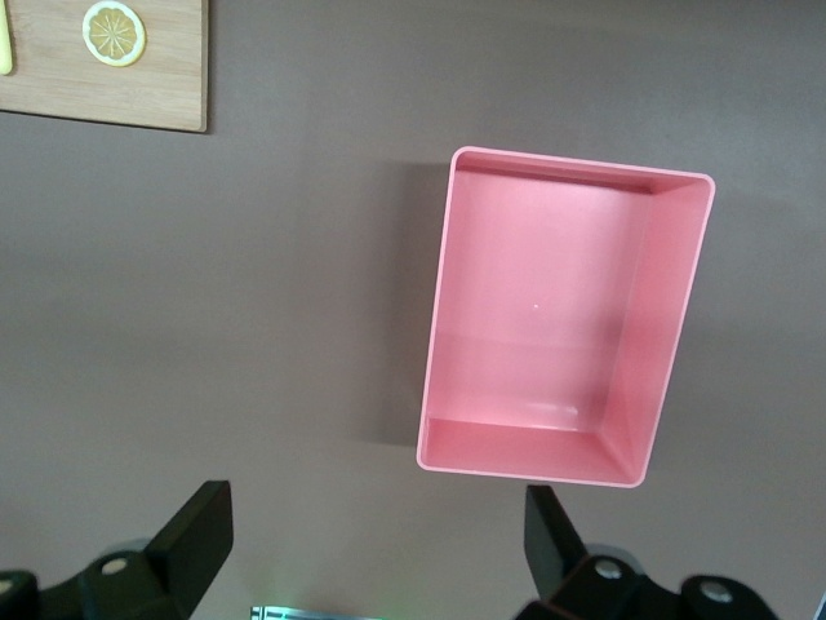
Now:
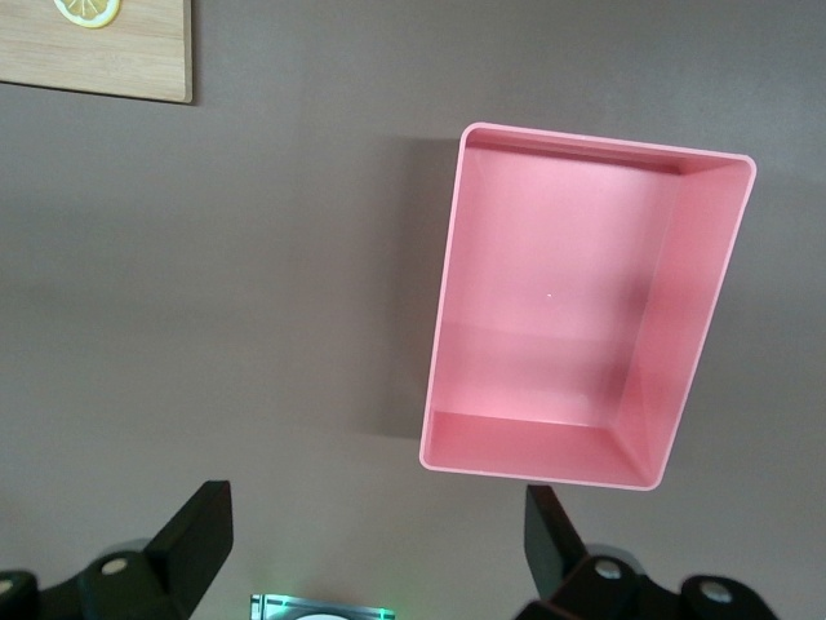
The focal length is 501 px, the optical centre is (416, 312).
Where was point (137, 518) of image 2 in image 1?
[141, 530]
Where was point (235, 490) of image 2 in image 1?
[235, 494]
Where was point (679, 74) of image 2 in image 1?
[646, 105]
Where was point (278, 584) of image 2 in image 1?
[277, 595]
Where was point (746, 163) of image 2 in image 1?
[706, 181]
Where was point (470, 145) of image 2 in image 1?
[460, 168]
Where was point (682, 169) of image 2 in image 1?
[652, 189]
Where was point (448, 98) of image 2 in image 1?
[439, 127]
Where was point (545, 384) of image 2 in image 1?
[534, 391]
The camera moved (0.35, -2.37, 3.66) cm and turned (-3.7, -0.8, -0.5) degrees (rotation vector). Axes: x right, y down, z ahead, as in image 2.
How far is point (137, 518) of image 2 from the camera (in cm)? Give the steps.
Same point in image 1: (141, 530)
Lens distortion: small
Without the rotation = (141, 530) rotated by (3.7, 0.8, 0.5) degrees = (155, 489)
Disparity in y = 489 − 518 = -29 px
Pixels from centre = 489 − 312 = 177 px
Depth = (focal length × move down − pixels from centre × move ahead) / disparity = (501 × (-2.37) − 177 × 3.66) / (-29) = (-1187.37 − 647.82) / (-29) = -1835.19 / (-29) = 63.3 cm
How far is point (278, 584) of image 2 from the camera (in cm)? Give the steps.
Same point in image 1: (277, 595)
Lens distortion: small
Without the rotation = (277, 595) rotated by (3.7, 0.8, 0.5) degrees = (287, 552)
Disparity in y = 552 − 584 = -32 px
Pixels from centre = 552 − 312 = 240 px
Depth = (focal length × move down − pixels from centre × move ahead) / disparity = (501 × (-2.37) − 240 × 3.66) / (-32) = (-1187.37 − 878.4) / (-32) = -2065.77 / (-32) = 64.6 cm
